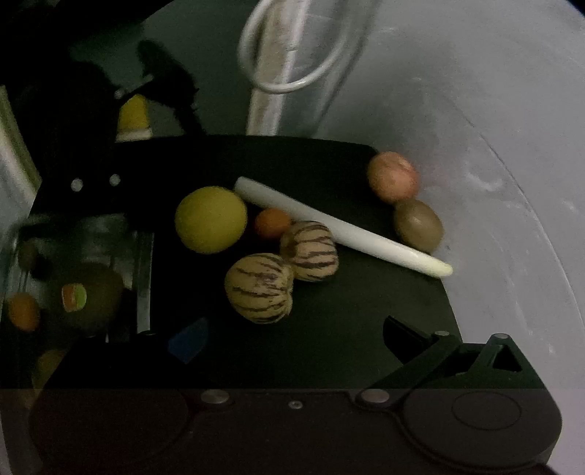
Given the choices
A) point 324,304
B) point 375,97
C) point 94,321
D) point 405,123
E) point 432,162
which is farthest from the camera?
point 375,97

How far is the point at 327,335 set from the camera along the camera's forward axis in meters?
0.247

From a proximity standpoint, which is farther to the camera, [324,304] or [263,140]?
[263,140]

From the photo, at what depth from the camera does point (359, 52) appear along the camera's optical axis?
393 mm

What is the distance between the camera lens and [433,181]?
298mm

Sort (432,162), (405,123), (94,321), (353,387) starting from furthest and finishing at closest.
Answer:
(405,123)
(432,162)
(353,387)
(94,321)

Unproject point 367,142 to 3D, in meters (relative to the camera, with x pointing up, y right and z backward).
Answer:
(0.182, 0.117, -0.421)

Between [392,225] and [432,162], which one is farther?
[392,225]

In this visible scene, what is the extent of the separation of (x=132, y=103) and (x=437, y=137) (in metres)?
1.490

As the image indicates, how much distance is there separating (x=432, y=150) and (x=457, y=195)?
68mm

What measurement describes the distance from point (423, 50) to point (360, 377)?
1.305 ft

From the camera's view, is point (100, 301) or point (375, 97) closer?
point (100, 301)

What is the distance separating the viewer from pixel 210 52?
0.701 meters

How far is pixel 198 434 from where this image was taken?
45 mm

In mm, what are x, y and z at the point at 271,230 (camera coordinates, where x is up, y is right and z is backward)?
(20, -24, -254)

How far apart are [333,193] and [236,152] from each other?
14.0 centimetres

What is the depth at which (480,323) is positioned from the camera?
24.3cm

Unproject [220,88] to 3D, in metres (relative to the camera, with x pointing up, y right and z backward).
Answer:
(0.591, -0.278, -0.838)

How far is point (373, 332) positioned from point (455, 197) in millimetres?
177

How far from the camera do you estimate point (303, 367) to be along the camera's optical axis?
8.90 inches

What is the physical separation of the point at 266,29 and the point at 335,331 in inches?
22.55

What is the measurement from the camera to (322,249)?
9.27 inches

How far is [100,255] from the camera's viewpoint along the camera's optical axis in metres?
0.222
